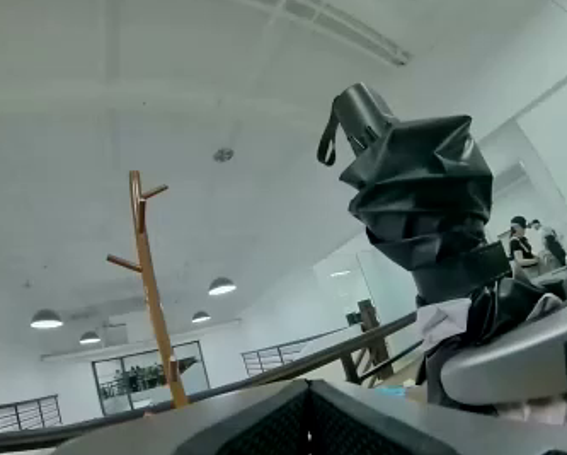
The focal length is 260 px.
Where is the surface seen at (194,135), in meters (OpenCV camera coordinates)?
(-1.063, -1.110, 2.987)

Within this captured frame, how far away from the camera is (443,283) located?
0.369ft

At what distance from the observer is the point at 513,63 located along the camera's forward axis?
162.6cm

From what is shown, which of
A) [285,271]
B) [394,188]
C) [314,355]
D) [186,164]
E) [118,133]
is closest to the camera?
[394,188]

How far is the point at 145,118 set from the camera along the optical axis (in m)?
2.539

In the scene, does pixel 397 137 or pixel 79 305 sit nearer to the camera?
pixel 397 137

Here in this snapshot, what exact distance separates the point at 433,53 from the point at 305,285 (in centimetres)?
417.4

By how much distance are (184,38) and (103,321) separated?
6656 millimetres

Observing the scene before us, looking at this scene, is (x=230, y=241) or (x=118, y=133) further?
(x=230, y=241)

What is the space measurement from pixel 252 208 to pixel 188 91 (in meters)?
2.598

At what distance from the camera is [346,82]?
282.8 centimetres

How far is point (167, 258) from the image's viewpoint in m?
5.305

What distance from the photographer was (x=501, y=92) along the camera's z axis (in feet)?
5.815

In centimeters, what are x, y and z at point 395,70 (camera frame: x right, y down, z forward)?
(124.9, -183.3, 259.4)

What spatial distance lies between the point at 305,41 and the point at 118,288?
6321 millimetres

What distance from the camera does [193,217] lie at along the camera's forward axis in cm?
440.0

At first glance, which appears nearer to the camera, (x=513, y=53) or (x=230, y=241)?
(x=513, y=53)

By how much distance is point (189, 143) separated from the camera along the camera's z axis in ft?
10.099

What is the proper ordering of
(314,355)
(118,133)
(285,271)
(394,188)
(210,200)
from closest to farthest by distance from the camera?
1. (394,188)
2. (314,355)
3. (118,133)
4. (210,200)
5. (285,271)

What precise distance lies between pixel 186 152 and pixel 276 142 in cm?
119.6

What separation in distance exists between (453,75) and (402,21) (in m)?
0.733

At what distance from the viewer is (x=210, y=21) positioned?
1.864m

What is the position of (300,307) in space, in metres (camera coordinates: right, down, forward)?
(0.339, 1.647, 5.112)
